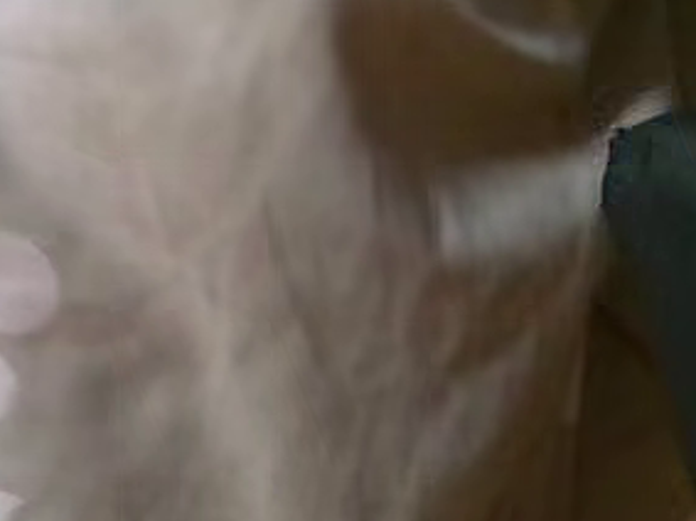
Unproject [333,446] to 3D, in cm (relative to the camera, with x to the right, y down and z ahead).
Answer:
(-0.2, 2.8, 14.6)

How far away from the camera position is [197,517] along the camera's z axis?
14.0cm

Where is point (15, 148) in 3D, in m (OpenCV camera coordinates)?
(-0.051, -0.017, 0.147)

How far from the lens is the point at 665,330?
3.80 inches

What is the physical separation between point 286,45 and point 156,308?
0.04m

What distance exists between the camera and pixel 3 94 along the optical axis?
0.15 meters

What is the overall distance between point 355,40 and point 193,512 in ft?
0.25

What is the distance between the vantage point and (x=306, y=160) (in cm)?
15.0

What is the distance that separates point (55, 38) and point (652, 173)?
9.6 centimetres

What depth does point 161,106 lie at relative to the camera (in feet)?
0.49

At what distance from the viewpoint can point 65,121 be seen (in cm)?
14.8

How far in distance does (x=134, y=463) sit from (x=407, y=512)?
42 mm

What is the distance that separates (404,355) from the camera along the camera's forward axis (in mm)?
153

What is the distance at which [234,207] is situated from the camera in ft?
0.49

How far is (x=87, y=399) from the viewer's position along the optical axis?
0.465 ft

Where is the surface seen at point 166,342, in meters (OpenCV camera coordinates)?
(-0.028, 0.012, 0.146)
